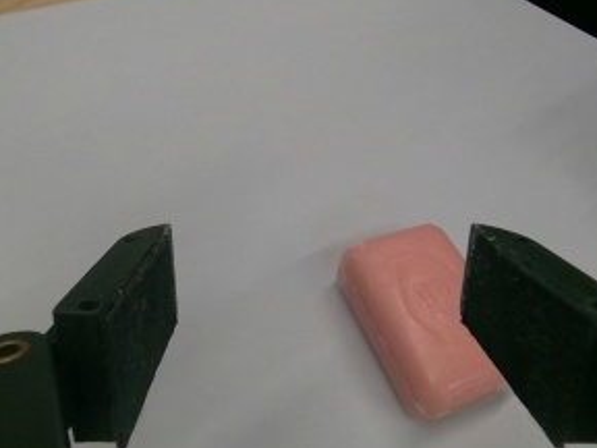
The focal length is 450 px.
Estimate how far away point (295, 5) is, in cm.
38.4
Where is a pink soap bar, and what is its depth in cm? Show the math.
Location: (401, 270)
Endpoints: (384, 236), (463, 403)
Span in the image = √((463 − 384)² + (403 − 236)²) = 185 px
Physical span ≈ 7.4 cm
Distance from the camera = focal length × physical span ÷ span in the image = 450 × 7.4 ÷ 185 = 18.0 cm
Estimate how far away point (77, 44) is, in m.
0.316
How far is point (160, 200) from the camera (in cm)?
23.9
